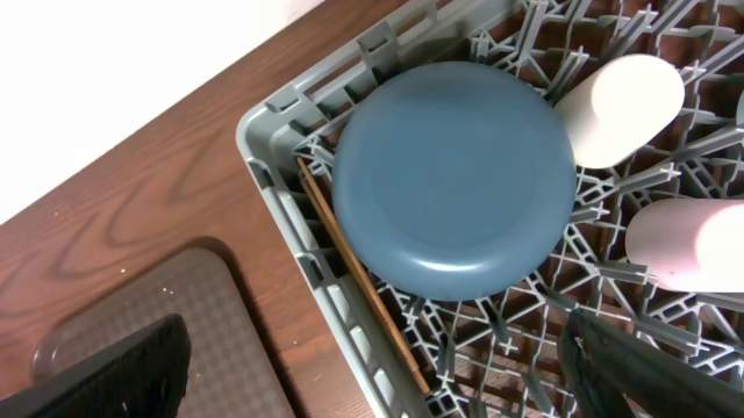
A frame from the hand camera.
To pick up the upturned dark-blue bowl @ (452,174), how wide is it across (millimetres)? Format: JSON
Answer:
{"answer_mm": 180}
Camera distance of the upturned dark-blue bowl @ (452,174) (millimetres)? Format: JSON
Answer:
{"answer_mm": 272}
